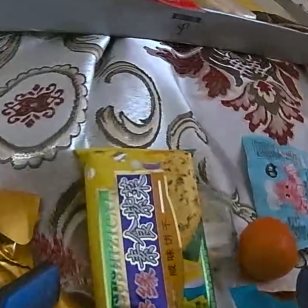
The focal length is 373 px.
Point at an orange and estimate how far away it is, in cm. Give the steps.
Position in the image: (265, 249)
Endpoints: (254, 220), (277, 278)
Span in the image = sqrt((277 - 254)^2 + (278 - 220)^2) = 62 px
Physical span: about 3.5 cm
Depth = focal length * physical span / span in the image = 373 * 3.5 / 62 = 21.1 cm
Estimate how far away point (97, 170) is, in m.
0.166
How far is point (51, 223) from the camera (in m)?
0.166
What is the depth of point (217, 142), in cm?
24.1
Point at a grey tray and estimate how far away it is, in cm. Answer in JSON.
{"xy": [124, 17], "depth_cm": 24.5}
